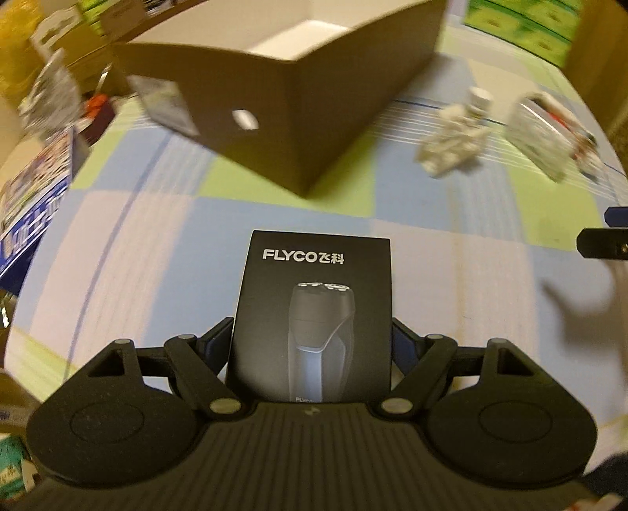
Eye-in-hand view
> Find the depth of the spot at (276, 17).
It's roughly 14.0 in from the lens.
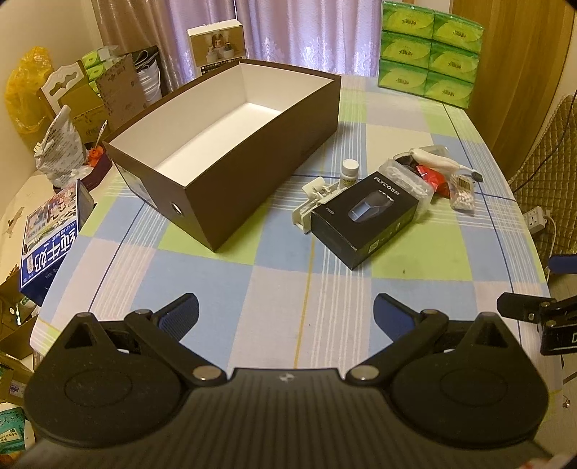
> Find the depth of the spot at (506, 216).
It's roughly 14.1 in from the lens.
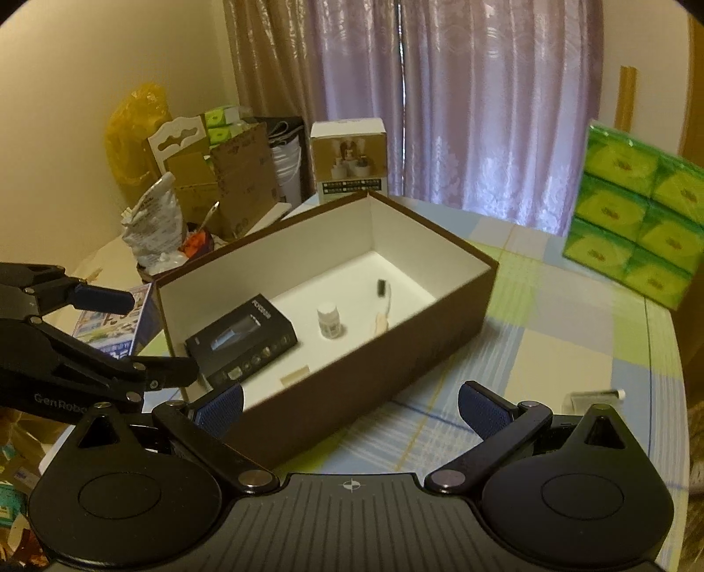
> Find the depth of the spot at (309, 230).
It's roughly 18.6 in from the lens.
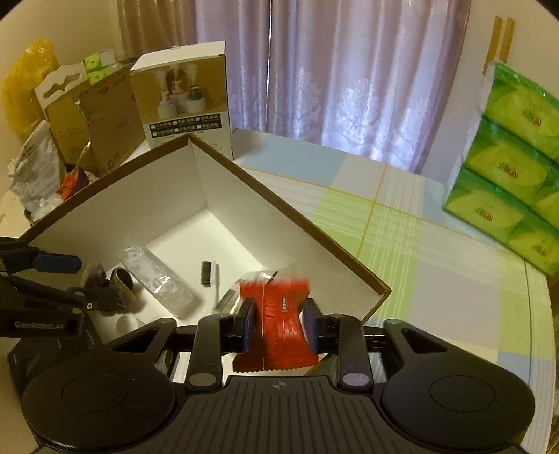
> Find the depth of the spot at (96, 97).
It's roughly 27.9 in from the lens.
